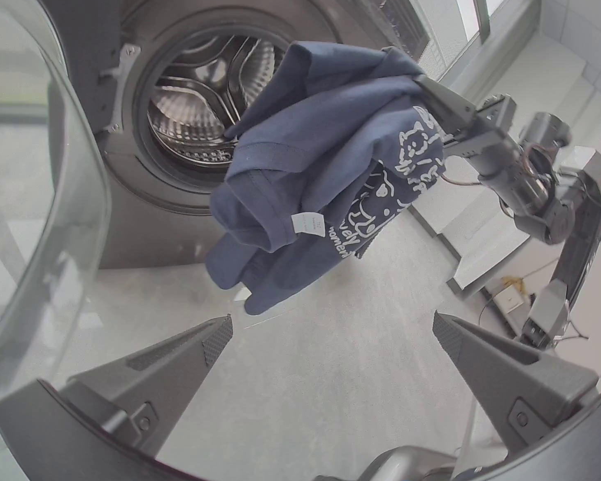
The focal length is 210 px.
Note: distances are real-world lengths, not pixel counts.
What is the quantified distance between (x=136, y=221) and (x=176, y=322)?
266mm

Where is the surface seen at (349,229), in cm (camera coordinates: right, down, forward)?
(6.0, -1.3, 25.7)

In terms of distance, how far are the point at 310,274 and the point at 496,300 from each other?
276.1 cm

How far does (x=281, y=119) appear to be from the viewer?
0.488 feet

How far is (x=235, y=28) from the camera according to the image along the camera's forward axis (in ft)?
0.64

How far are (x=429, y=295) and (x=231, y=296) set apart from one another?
1.29 metres

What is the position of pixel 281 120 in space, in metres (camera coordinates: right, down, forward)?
(-0.017, -0.092, 0.149)

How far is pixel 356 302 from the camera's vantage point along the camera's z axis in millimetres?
902

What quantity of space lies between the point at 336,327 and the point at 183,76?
0.91 metres

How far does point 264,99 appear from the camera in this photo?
150 millimetres

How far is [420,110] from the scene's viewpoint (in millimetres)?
150

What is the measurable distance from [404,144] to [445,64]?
2184mm

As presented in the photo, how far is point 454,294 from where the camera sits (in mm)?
1556

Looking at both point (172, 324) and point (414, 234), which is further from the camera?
point (414, 234)

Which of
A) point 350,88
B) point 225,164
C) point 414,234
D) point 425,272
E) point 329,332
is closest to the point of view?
point 350,88

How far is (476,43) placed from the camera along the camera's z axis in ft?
3.30

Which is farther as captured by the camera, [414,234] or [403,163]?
[414,234]

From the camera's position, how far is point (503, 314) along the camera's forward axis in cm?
173.8

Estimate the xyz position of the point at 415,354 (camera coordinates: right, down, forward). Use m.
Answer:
(0.513, 0.551, 0.862)

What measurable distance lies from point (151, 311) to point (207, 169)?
375 mm

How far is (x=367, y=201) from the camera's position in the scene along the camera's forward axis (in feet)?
0.76

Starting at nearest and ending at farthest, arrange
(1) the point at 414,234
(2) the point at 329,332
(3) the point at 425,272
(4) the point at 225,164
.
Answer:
(4) the point at 225,164 < (2) the point at 329,332 < (3) the point at 425,272 < (1) the point at 414,234

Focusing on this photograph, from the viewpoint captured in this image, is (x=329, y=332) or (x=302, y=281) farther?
(x=329, y=332)
